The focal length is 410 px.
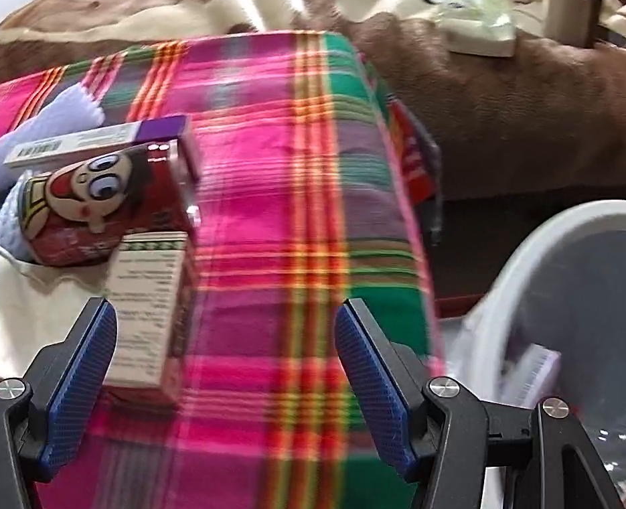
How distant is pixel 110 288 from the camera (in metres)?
0.153

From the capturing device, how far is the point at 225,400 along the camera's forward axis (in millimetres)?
156

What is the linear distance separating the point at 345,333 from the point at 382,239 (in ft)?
0.302

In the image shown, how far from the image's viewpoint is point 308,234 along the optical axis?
0.667 feet

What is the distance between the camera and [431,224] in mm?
468

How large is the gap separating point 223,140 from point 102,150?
0.078 m

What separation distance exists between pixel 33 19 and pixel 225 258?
0.688 metres

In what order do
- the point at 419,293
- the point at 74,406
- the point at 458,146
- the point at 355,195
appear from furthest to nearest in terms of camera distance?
1. the point at 458,146
2. the point at 355,195
3. the point at 419,293
4. the point at 74,406

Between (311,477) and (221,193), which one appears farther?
(221,193)

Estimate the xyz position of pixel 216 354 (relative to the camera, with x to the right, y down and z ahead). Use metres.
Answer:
(-0.039, 0.043, 0.167)

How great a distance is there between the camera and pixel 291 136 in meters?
0.250

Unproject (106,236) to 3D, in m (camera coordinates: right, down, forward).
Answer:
(-0.094, -0.007, 0.172)

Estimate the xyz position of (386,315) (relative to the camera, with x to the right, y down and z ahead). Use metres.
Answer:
(0.032, 0.026, 0.175)

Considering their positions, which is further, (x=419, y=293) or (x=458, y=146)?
(x=458, y=146)

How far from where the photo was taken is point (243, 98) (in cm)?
28.0

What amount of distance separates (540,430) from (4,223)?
0.245m

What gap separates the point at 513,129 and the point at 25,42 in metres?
0.719

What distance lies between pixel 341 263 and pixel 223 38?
26.5 centimetres

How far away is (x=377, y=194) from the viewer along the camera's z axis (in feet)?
0.712

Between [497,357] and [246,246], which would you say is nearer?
[497,357]

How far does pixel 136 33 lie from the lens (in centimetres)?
50.3

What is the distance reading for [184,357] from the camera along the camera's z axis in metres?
0.167

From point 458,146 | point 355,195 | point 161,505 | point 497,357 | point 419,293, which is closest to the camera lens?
point 161,505
